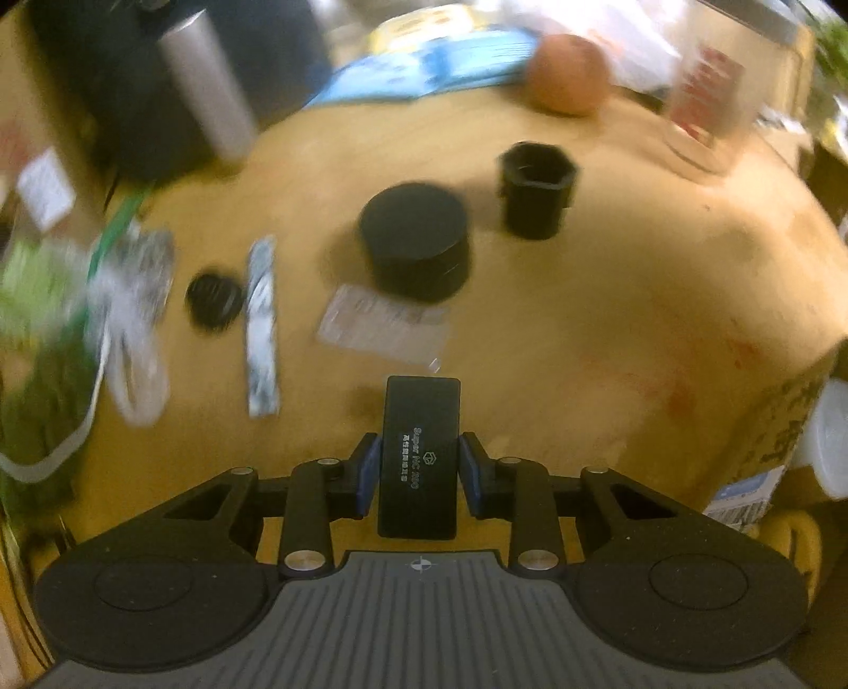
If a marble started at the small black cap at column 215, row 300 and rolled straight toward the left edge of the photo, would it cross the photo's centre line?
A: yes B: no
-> B
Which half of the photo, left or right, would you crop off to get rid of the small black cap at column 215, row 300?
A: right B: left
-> B
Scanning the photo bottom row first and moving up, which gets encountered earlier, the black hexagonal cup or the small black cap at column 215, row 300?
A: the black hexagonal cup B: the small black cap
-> B
